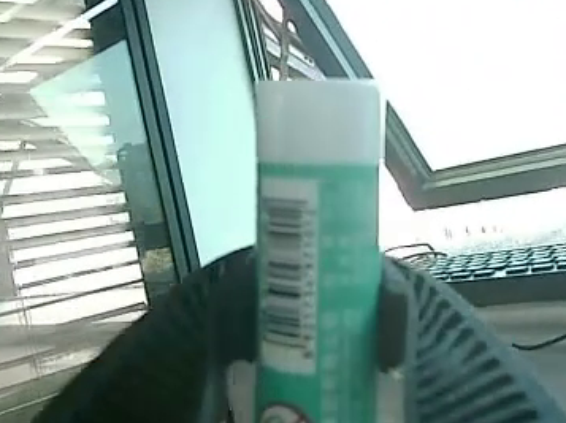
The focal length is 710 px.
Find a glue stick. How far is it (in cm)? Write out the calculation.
Position in the image: (319, 127)
Edge pixels: (258, 295), (375, 297)
Span in the image = √((375 − 258)² + (297 − 295)²) = 117 px
Physical span ≈ 1.9 cm
Depth = focal length × physical span / span in the image = 710 × 1.9 / 117 = 11.5 cm
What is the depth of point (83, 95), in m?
0.728
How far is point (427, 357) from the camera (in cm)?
9.9
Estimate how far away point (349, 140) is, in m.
0.115
